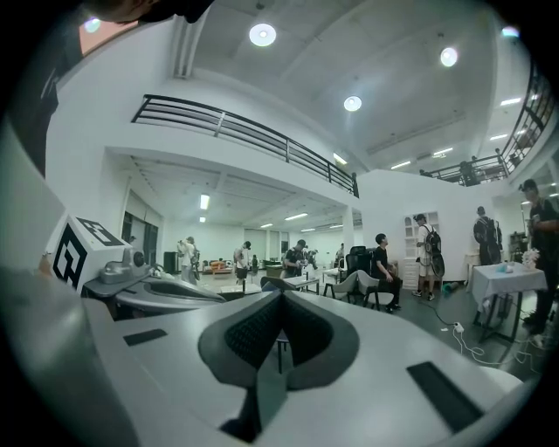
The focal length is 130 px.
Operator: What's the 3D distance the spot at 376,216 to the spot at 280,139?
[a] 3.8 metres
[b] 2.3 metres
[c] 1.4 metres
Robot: a
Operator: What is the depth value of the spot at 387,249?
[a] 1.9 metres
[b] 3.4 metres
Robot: b
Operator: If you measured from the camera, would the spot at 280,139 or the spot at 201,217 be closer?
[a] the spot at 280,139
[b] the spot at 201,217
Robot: a
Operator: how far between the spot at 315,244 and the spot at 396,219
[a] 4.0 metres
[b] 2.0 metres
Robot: a
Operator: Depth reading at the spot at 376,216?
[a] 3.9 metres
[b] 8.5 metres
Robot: a
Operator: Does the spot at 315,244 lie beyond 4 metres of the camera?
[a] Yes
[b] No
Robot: a
